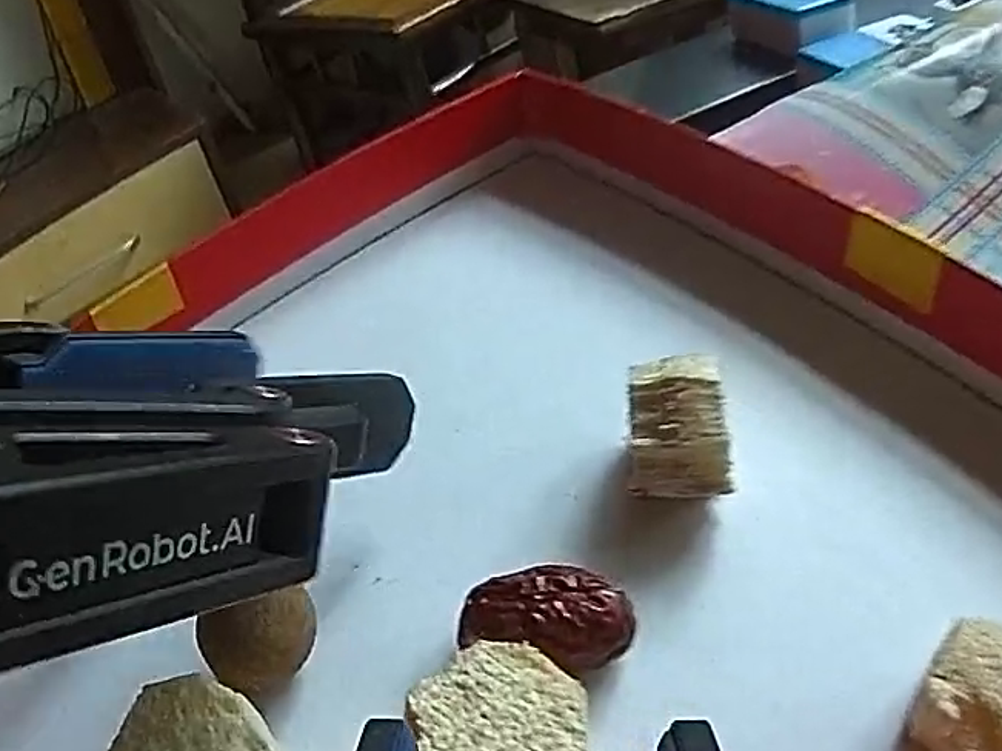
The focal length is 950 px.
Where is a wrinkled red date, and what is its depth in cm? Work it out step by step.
Location: (570, 611)
Endpoints: (469, 593), (635, 635)
Apparent size = sqrt((635 - 469)**2 + (635 - 593)**2) = 171 px
True size ~ 2.9 cm
Depth = focal length * true size / apparent size = 950 * 2.9 / 171 = 16.1 cm
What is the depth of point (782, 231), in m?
0.221
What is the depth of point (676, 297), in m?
0.230
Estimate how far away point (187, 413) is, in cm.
10.9
